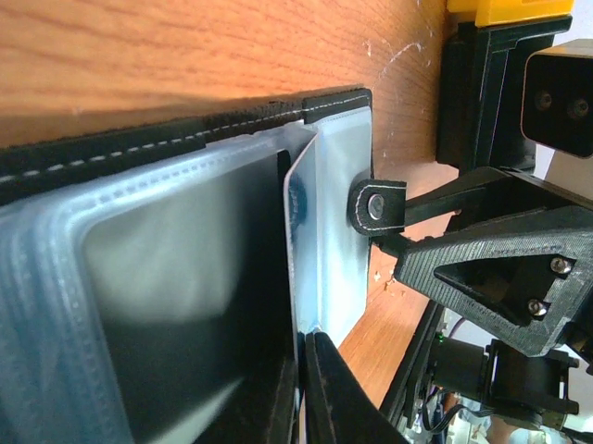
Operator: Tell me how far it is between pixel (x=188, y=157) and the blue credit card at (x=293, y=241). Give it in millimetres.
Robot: 41 millimetres
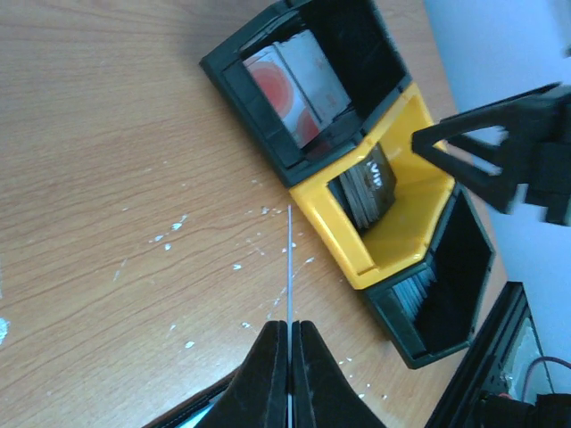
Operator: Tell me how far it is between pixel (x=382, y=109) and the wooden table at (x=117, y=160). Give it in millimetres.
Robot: 224 millimetres
